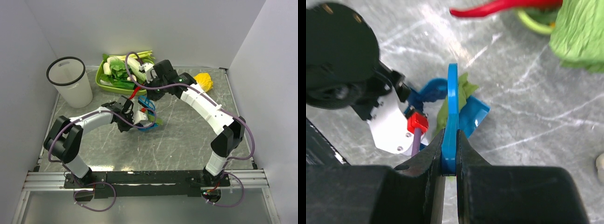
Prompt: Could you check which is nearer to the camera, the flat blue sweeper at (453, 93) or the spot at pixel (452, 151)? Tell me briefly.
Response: The spot at pixel (452, 151), it seems.

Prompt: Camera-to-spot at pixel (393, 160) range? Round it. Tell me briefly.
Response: I'd say 16 inches.

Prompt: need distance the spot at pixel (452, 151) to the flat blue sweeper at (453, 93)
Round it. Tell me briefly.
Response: Around 3 inches, point to point.

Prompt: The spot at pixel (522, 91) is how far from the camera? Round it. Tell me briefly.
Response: 14 inches or so.

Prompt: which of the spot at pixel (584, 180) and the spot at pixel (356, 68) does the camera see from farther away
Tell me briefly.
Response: The more distant is the spot at pixel (584, 180).

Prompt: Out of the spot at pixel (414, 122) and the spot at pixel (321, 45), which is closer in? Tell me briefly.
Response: It looks like the spot at pixel (321, 45) is nearer.

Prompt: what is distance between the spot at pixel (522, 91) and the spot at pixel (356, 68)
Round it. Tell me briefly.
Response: Looks like 12 inches.

